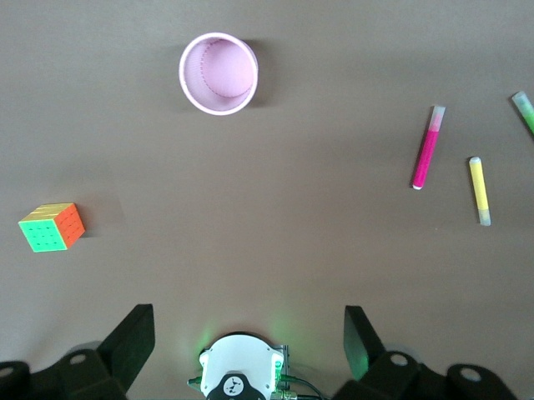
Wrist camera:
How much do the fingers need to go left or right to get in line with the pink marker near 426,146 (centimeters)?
right: 25.1 cm
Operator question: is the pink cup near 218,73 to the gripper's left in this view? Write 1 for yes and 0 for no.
1
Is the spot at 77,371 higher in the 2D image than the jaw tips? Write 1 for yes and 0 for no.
0
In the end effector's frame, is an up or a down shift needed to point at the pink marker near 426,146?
up
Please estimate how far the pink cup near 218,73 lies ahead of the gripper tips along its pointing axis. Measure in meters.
approximately 0.307 m
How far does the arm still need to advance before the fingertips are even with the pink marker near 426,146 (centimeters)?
approximately 34.0 cm
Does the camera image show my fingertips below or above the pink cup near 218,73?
below
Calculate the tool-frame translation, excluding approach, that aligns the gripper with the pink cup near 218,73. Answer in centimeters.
left: 6.2 cm / up: 21.8 cm
